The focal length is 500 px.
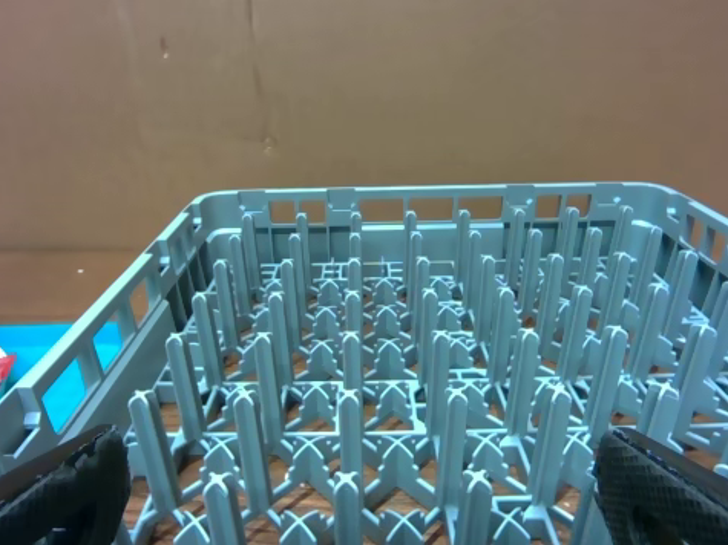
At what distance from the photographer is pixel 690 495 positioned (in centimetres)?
6.9

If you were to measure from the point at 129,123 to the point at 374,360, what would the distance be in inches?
16.54

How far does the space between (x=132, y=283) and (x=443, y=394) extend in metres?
0.23

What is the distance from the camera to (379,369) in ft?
1.25

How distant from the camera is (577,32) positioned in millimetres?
530

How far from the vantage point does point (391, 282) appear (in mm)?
521

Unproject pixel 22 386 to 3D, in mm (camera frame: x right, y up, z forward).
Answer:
(-167, -56, 241)

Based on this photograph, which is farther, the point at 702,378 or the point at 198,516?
the point at 702,378

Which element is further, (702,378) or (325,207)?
(325,207)

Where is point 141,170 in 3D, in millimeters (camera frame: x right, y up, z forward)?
(-273, 125, 607)

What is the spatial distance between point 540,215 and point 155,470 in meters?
0.46

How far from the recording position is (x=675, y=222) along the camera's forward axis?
1.652ft

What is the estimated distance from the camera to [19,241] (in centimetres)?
66.0

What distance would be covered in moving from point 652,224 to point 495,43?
258mm

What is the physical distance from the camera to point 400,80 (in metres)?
0.55

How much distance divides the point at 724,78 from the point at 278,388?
583 mm

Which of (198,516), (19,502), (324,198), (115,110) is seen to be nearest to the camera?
(19,502)

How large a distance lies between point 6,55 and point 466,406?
634mm

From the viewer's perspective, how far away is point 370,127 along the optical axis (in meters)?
0.58

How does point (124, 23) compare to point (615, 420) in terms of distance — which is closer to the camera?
point (615, 420)

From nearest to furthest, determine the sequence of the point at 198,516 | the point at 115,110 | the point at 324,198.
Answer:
1. the point at 198,516
2. the point at 324,198
3. the point at 115,110

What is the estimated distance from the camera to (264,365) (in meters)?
0.31

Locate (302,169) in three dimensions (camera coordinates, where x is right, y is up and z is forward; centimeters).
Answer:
(-7.4, 12.5, 60.1)
